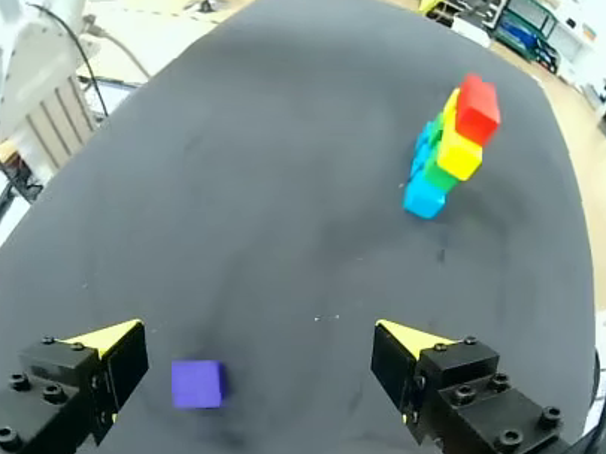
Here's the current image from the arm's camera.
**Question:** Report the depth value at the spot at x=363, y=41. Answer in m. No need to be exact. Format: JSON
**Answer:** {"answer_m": 0.46}

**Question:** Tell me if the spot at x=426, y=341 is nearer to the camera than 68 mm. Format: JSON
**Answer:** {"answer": false}

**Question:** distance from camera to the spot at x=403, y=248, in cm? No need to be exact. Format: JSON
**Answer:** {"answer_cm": 27}

